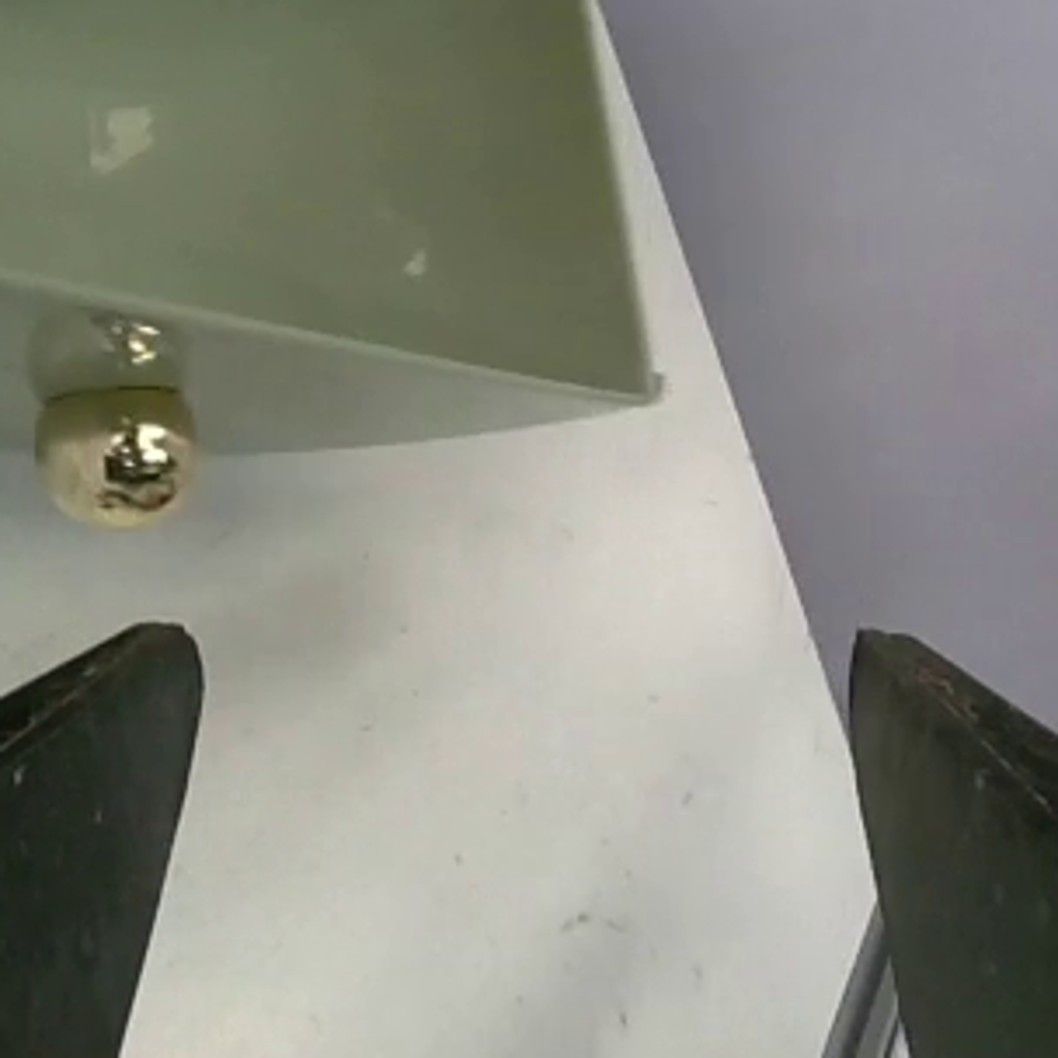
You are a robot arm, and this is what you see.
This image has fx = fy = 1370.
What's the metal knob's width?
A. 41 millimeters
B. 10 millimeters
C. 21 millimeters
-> C
